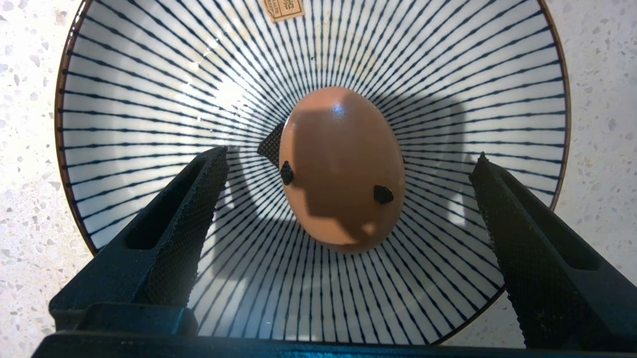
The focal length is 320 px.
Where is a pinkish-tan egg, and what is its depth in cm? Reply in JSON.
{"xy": [341, 169], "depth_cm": 9.7}
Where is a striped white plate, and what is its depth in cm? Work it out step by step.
Location: (125, 74)
Opposite edges: (60, 172), (563, 172)
Size in pixels = 563 − 60 = 503 px
Real size ≈ 17.8 cm
Depth = focal length × real size / size in pixels = 320 × 17.8 / 503 = 11.3 cm
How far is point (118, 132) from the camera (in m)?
0.118
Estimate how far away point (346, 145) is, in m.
0.098
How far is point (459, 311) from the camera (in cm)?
13.0
